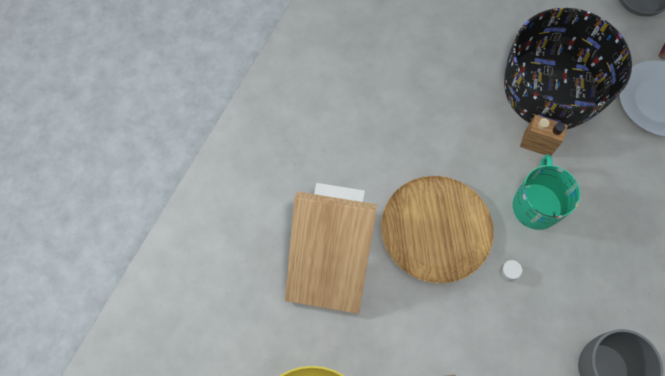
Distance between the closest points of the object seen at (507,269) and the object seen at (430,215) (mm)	30
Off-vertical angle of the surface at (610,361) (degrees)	90
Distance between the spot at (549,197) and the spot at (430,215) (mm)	224
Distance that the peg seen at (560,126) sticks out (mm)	17
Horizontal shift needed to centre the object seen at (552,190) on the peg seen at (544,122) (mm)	134
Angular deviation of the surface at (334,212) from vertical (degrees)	42
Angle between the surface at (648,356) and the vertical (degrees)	2
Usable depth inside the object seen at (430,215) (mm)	15
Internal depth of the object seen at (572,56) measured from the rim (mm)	113
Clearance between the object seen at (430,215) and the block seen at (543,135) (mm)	139
